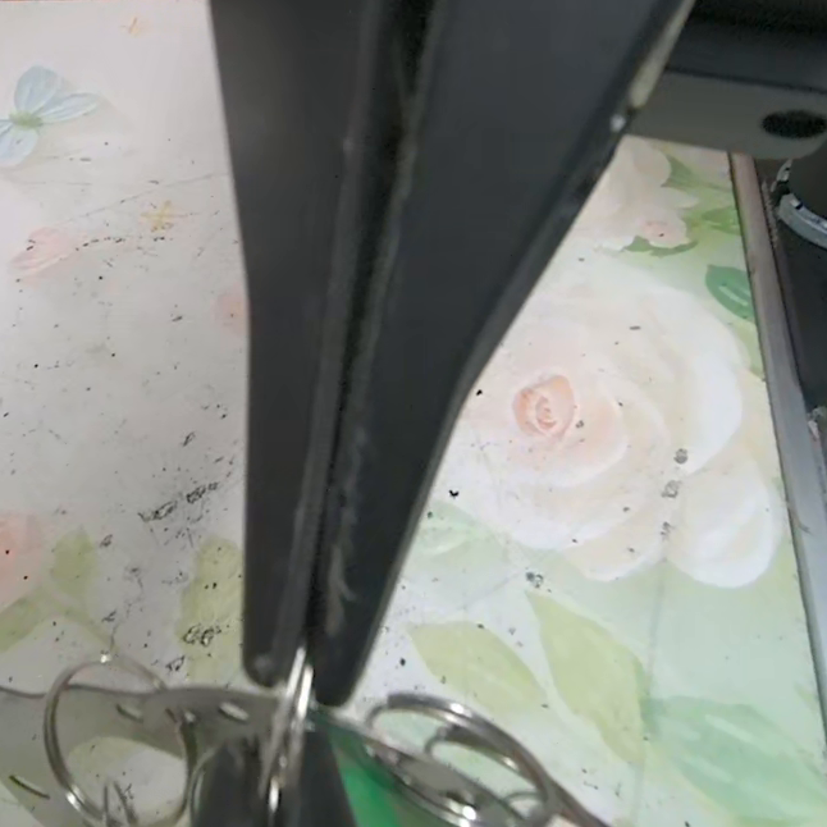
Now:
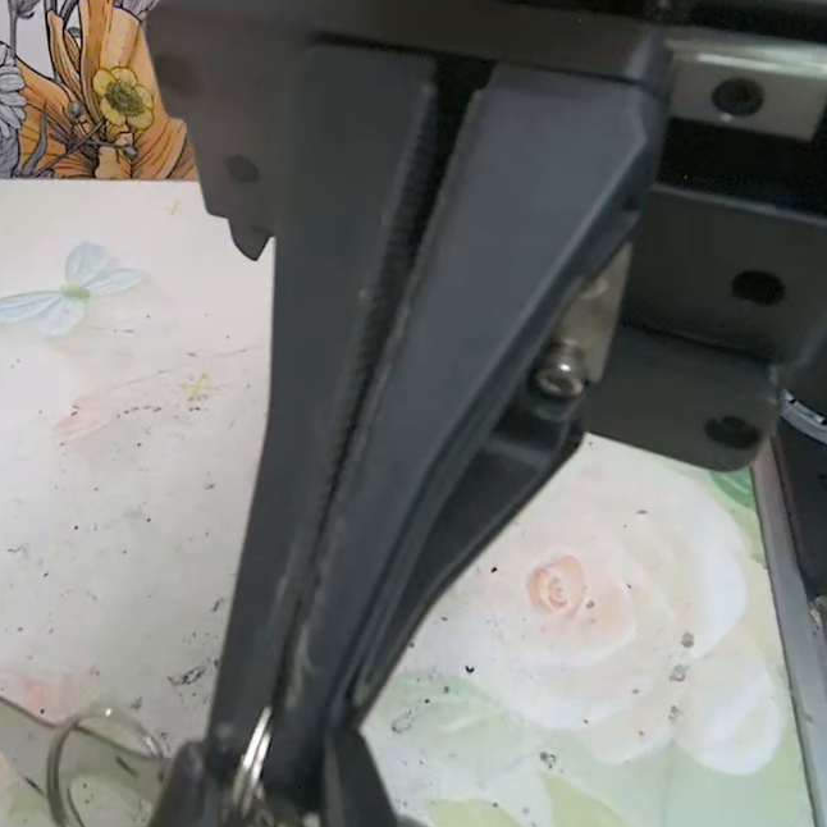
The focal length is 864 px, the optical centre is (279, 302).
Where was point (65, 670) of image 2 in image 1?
[30, 510]
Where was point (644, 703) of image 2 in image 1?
[635, 520]
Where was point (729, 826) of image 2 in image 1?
[721, 638]
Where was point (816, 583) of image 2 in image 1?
[815, 393]
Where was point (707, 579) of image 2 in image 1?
[702, 394]
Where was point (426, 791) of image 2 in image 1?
[410, 615]
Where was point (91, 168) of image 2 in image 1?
out of view
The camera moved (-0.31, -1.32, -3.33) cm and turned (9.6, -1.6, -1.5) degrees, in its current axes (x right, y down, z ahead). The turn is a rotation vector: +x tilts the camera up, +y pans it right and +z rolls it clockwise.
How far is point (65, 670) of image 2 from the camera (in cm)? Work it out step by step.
In image 1: (30, 510)
Lens distortion: small, but non-square pixels can throw off triangulation
Depth ≈ 36.6 cm
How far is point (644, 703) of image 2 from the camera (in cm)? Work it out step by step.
In image 1: (635, 520)
Lens distortion: small, but non-square pixels can throw off triangulation
Depth ≈ 31.9 cm
